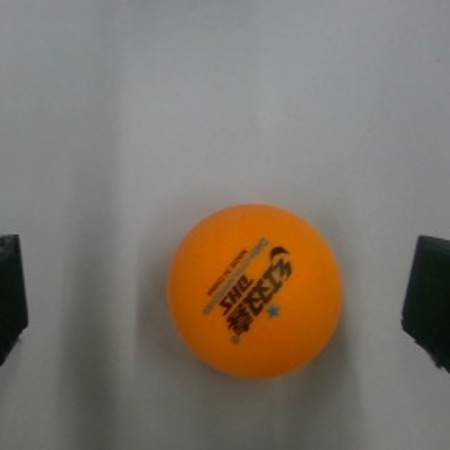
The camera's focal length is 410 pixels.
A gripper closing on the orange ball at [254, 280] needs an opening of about 3.6 centimeters.
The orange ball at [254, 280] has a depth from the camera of 8.0 centimeters.
